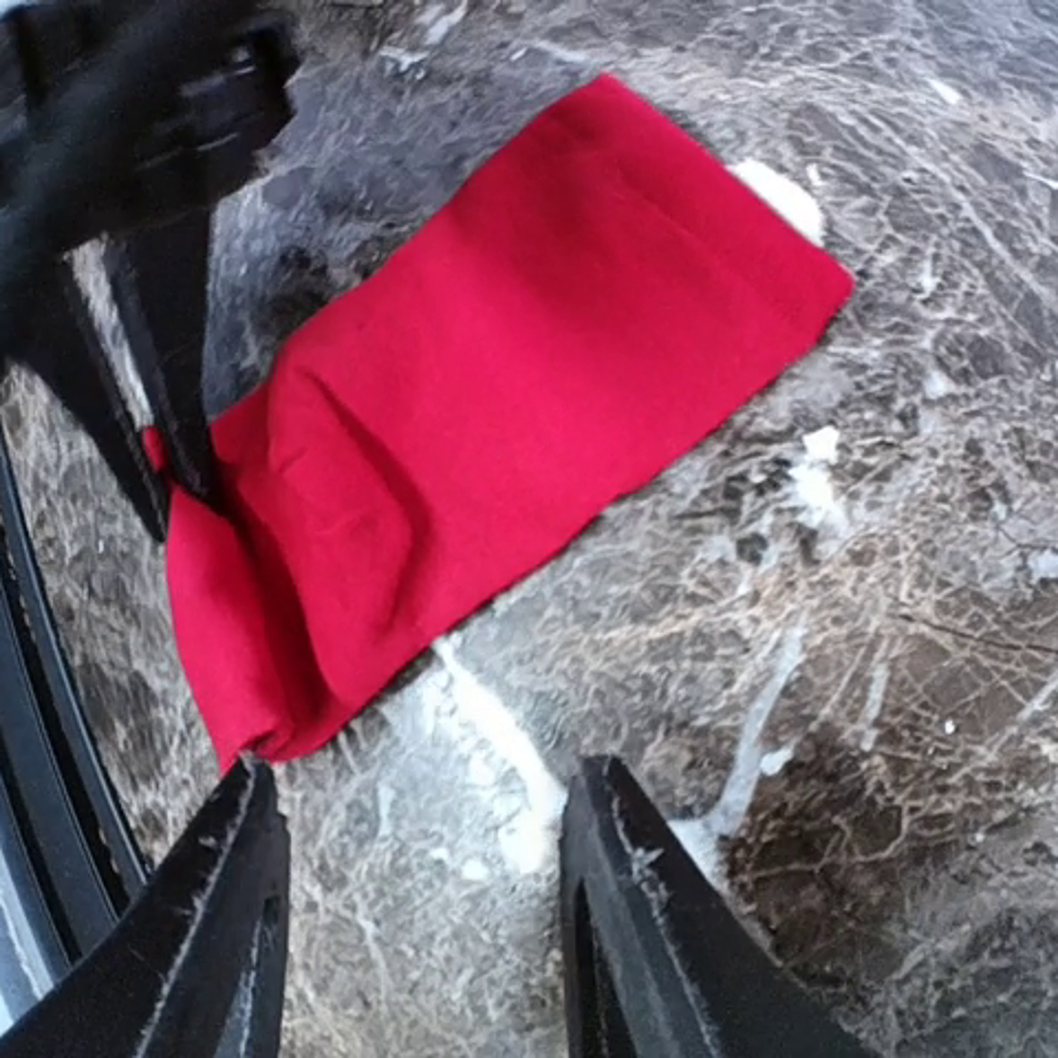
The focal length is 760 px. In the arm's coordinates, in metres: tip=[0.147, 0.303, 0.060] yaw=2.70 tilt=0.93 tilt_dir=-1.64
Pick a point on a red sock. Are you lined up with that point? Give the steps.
Red sock: at (605, 292)
Spot straight below the gripper: (563, 767)
Gap right in the image ≈ 0.014 m
Gap up in the image ≈ 0.088 m
Image right, in the arm's axes = (cos(yaw), sin(yaw)) = (cos(2.70), sin(2.70)) = (-0.904, 0.427)
Image up, in the arm's axes = (-sin(yaw), cos(yaw)) = (-0.427, -0.904)
Move = gap right × image right + gap up × image up = 0.014 × (-0.904, 0.427) + 0.088 × (-0.427, -0.904) = (-0.050, -0.074) m
Target = tip + move = (0.147, 0.303) + (-0.050, -0.074) = (0.097, 0.229) m
Length of the move = √((-0.050)² + (-0.074)²) = 0.089 m
Lined up (within 0.02 m)? 0.089 ≥ 0.02, so no
